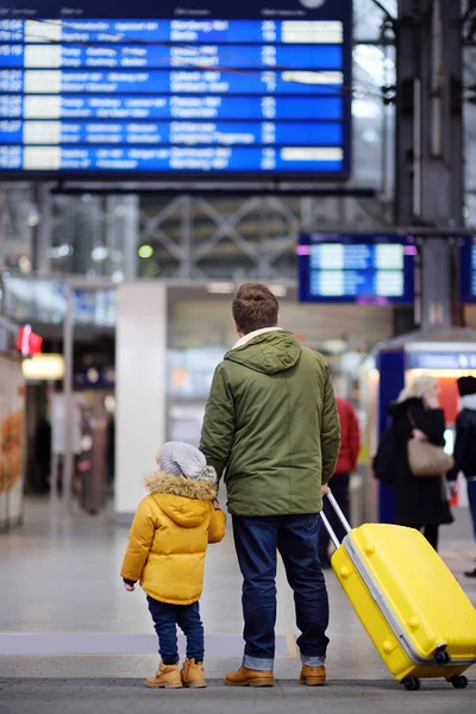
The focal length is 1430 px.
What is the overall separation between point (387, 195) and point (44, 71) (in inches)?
466

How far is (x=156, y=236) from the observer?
144ft

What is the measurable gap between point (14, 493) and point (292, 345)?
37.1 feet

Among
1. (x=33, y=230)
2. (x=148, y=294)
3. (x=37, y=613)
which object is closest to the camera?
(x=37, y=613)

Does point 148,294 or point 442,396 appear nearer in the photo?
point 442,396

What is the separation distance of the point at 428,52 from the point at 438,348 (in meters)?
2.88

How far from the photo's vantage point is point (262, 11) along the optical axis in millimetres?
11758

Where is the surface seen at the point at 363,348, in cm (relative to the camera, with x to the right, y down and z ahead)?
(161, -11, 1839)

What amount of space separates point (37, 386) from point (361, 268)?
16326 millimetres

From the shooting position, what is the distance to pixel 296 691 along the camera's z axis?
546cm

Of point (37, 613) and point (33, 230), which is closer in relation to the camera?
point (37, 613)

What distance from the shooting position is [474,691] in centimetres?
554

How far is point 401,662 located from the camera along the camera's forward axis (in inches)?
215

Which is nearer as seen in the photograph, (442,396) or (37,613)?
(37,613)

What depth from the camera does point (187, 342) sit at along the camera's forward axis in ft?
58.7

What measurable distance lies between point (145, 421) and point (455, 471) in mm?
7814

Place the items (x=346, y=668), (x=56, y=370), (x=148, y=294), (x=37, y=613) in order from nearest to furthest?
1. (x=346, y=668)
2. (x=37, y=613)
3. (x=148, y=294)
4. (x=56, y=370)

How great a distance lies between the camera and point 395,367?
13906 mm

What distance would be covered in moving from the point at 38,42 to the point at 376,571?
743 cm

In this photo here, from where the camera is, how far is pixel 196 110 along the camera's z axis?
1173cm

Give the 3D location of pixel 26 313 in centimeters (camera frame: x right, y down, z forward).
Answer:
(-367, -75, 2491)

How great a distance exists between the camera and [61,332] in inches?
1002

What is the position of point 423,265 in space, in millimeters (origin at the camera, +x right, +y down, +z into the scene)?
(1770, -871, 13727)
